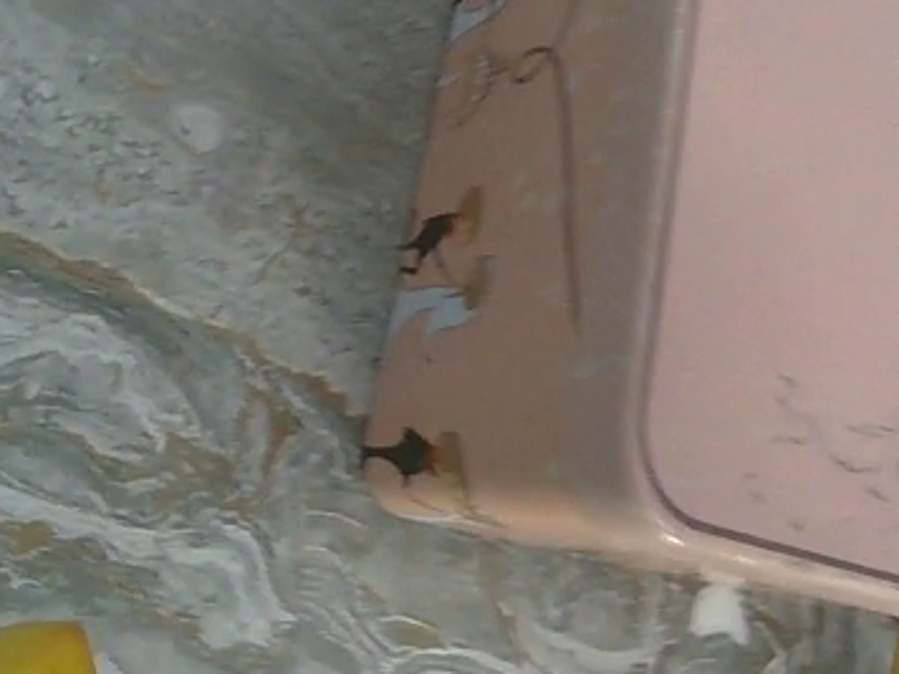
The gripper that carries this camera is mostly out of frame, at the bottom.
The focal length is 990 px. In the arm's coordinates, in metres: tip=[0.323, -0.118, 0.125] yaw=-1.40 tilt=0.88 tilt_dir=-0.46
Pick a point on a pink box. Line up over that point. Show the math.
Pink box: at (834, 253)
Where the gripper would land: (141, 599)
Offset right in the picture ≈ 0.089 m
Offset up in the picture ≈ 0.060 m
Picture right, in the arm's axes = (cos(yaw), sin(yaw)) = (cos(-1.40), sin(-1.40)) = (0.170, -0.985)
Picture up, in the arm's axes = (-sin(yaw), cos(yaw)) = (0.985, 0.170)
Move = offset right × picture right + offset up × picture up = 0.089 × (0.170, -0.985) + 0.060 × (0.985, 0.170) = (0.074, -0.077) m
Goal = tip + move = (0.323, -0.118) + (0.074, -0.077) = (0.397, -0.195) m
Length of the move = √(0.074² + (-0.077)²) = 0.107 m
Lined up before the move (within 0.02 m)? 0.107 ≥ 0.02, so no
